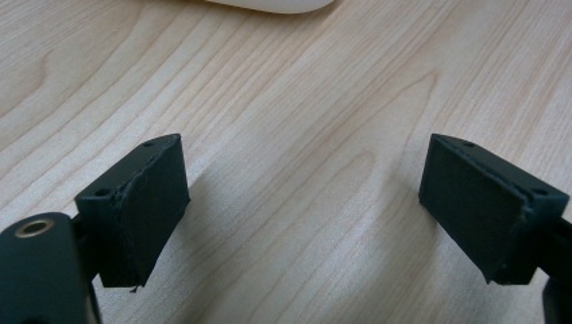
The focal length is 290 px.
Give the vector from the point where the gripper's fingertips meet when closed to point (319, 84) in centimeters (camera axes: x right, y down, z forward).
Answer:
(0.3, -3.8, 0.8)

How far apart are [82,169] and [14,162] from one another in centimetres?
2.6

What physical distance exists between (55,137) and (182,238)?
6.5 centimetres

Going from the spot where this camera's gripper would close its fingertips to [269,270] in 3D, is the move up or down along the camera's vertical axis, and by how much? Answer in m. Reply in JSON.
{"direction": "down", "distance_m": 0.028}

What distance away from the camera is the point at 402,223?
9.9 centimetres

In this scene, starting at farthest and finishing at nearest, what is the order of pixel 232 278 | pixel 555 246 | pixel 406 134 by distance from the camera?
pixel 406 134
pixel 232 278
pixel 555 246

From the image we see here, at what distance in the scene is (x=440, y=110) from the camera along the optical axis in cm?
11.7

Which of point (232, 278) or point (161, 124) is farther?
point (161, 124)

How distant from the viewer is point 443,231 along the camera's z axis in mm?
98

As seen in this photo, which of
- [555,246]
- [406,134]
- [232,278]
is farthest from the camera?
[406,134]

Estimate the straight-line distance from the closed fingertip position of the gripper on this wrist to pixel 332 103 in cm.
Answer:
3.1

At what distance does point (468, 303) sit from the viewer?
90mm

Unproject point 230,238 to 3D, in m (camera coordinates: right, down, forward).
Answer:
(-0.018, 0.026, 0.097)

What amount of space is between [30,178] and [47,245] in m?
0.080

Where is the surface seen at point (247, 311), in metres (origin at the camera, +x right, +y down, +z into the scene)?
(-0.011, 0.046, 0.088)

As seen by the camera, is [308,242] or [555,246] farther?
[308,242]

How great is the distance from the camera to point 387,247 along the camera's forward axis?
0.096 meters

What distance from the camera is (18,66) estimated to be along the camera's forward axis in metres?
0.122

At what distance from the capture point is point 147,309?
89 mm

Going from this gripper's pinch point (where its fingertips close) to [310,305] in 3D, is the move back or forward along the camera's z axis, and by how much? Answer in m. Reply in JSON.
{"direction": "back", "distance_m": 0.023}

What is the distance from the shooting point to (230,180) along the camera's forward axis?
4.11 inches

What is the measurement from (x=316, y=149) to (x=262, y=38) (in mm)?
58

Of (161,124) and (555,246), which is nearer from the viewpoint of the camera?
(555,246)

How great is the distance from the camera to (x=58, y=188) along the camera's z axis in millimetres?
103

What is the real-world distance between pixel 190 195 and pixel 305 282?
49 mm

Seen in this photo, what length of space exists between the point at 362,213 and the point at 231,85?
72mm

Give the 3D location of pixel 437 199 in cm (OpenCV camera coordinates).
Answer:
(3.5, 0.9, 6.7)
